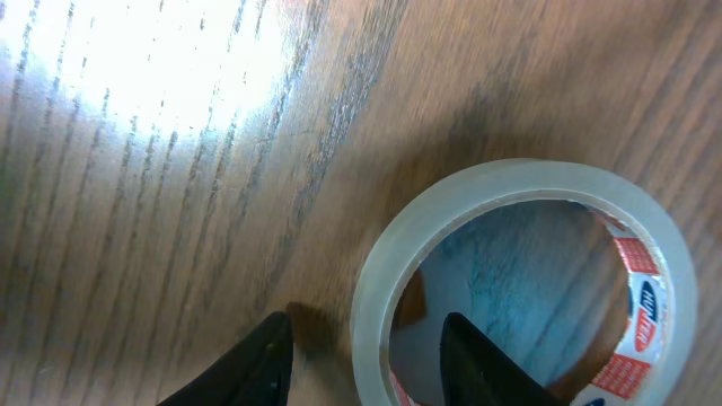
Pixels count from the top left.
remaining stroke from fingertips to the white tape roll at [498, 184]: 1cm
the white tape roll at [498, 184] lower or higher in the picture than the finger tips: higher
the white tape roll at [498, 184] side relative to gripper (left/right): right
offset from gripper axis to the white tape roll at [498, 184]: right: 3cm; up: 4cm
